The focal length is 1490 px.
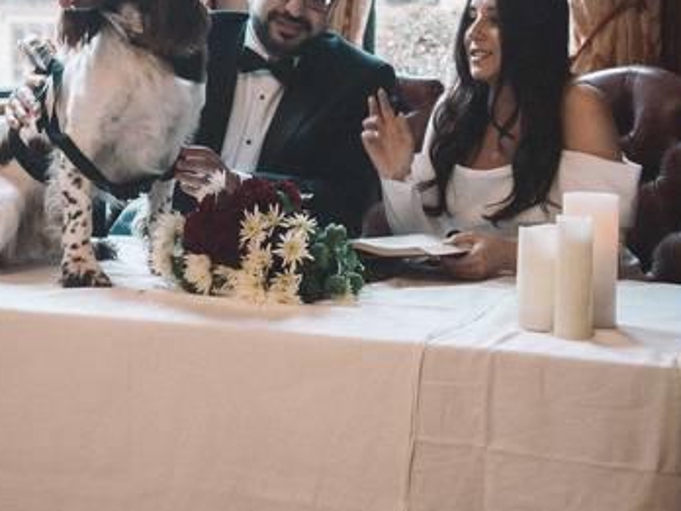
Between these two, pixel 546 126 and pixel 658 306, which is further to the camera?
pixel 546 126

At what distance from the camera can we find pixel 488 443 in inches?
78.0

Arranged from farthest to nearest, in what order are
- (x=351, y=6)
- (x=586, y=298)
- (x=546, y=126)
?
(x=351, y=6), (x=546, y=126), (x=586, y=298)

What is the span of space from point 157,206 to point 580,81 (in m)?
0.97

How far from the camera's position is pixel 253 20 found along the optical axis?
2889mm

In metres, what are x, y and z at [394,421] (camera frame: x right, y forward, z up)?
(0.07, 2.03, -0.22)

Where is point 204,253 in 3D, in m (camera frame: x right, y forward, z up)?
(-0.21, 2.24, 0.00)

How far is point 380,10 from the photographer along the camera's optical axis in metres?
4.18

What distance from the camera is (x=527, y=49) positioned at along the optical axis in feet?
8.86

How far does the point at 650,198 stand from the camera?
309 centimetres

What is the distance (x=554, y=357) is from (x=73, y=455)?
748 mm

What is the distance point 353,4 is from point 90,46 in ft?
5.67

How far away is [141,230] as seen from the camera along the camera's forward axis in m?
2.74

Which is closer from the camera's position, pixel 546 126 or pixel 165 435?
pixel 165 435

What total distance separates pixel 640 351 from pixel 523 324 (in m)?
0.19

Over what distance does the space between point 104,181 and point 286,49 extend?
0.62 meters

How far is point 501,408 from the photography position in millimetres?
1975

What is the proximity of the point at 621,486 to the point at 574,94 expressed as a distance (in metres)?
1.03

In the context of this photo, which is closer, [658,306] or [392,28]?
[658,306]

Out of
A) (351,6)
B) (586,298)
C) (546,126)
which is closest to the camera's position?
(586,298)

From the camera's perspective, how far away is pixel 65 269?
92.9 inches

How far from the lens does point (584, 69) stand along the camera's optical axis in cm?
389

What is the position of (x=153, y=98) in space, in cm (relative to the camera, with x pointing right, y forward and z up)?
(-29, 229, 24)
